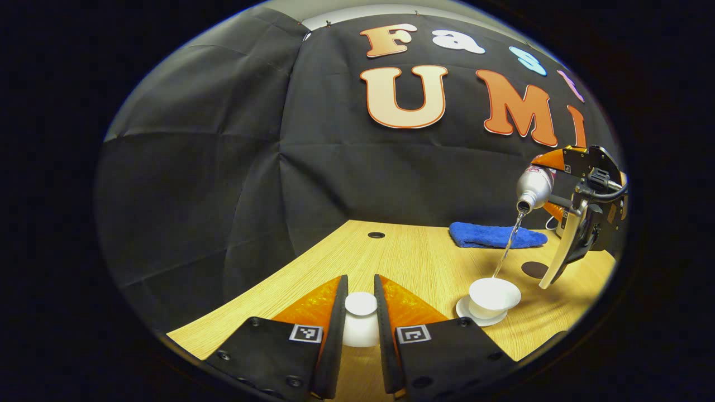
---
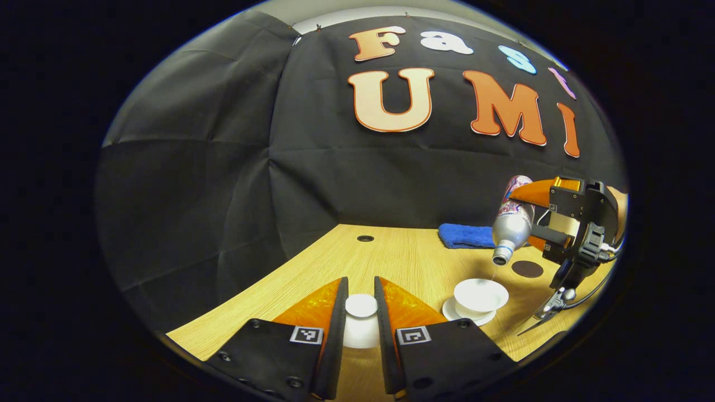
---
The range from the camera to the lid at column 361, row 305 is 0.100 m.
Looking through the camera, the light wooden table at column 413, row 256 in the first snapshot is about 0.438 m away.
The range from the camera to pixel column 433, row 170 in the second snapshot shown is 0.598 m.
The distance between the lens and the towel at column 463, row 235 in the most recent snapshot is 0.497 m.
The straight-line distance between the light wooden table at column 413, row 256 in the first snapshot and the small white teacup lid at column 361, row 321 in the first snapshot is 0.386 m.
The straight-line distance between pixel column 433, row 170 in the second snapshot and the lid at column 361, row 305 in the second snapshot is 0.609 m.
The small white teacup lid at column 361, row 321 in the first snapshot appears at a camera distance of 0.088 m.
